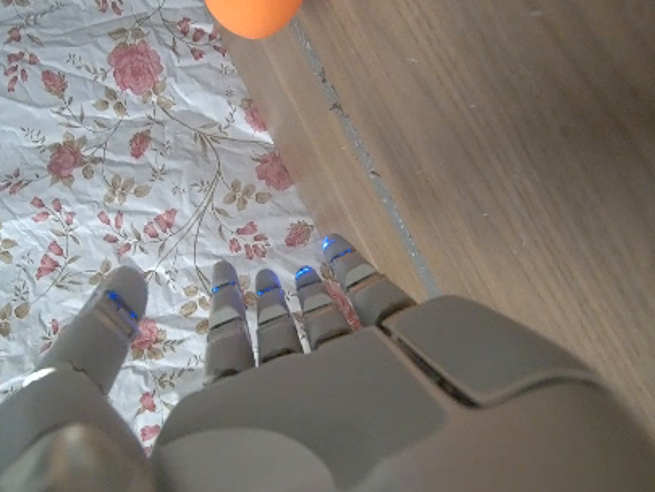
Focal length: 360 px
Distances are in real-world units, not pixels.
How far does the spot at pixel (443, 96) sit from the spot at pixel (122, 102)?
~52.4 cm
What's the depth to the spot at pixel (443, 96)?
Close to 19.5 cm.
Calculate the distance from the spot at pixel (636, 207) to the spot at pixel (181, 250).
I get 46.9 cm.
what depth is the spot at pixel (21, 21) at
It's 51.9 cm away.
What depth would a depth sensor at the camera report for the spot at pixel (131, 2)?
Somewhere near 55.5 cm.
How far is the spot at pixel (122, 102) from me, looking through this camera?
Roughly 53.2 cm from the viewpoint.
